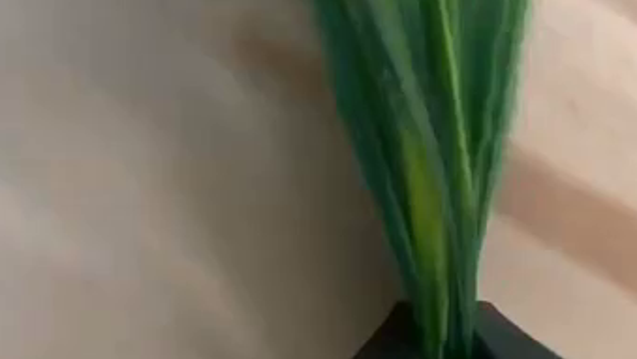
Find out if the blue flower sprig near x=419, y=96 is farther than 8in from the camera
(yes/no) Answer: No.
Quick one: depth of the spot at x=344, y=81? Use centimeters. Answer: It's about 10.4cm away.
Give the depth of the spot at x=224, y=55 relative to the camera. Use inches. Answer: Around 4.2in.
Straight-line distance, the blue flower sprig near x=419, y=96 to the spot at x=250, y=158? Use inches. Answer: That's roughly 1.2in.
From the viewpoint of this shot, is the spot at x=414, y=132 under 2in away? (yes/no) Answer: No.
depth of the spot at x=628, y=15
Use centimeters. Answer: The spot at x=628, y=15 sits about 10.8cm away.
